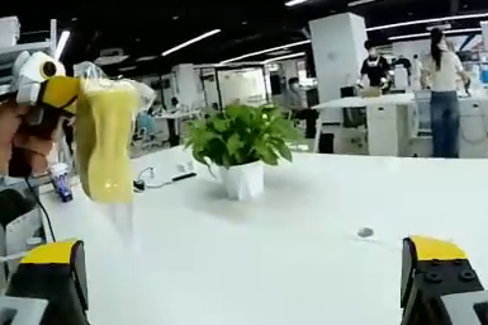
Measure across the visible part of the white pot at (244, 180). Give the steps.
Actual span ≈ 13.1 cm
Opposite edges: (224, 185), (262, 178)
Span in the image = sqrt((262 - 224)^2 + (185 - 178)^2) = 39 px
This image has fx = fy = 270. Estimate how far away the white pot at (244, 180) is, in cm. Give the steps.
Distance from the camera = focal length * actual span / span in the image = 270 * 13.1 / 39 = 90.7 cm
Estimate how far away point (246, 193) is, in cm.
86.9
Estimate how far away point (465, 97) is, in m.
2.127
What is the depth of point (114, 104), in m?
0.162
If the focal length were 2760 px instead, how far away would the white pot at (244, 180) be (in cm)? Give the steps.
Distance from the camera = focal length * actual span / span in the image = 2760 * 13.1 / 39 = 927.1 cm
